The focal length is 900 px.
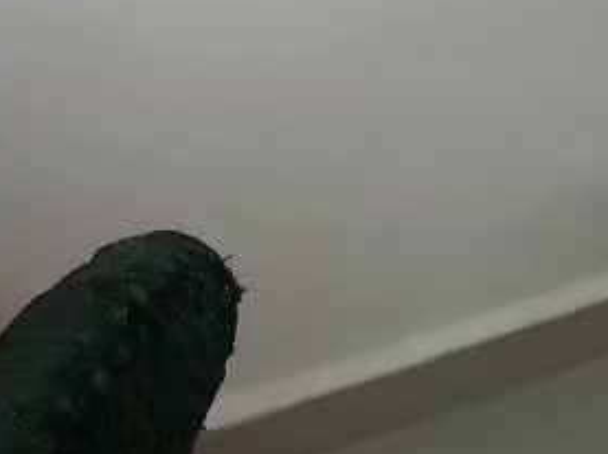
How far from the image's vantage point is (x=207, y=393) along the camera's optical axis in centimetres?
9.8

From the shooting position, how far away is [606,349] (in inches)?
29.83

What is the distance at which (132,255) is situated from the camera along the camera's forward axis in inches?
3.66

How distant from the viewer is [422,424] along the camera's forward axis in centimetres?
77.2

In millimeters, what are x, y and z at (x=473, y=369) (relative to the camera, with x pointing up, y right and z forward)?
(-126, 150, 786)

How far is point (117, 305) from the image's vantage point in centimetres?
8.2

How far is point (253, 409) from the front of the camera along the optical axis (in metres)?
0.78

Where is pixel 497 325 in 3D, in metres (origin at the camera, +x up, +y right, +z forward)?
(-0.087, 0.171, 0.785)

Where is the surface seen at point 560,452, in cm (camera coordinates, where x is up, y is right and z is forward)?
(-18.8, 21.3, 73.2)

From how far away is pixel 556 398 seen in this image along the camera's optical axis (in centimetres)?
75.0

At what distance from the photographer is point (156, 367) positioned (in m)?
0.08

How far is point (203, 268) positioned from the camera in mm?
98
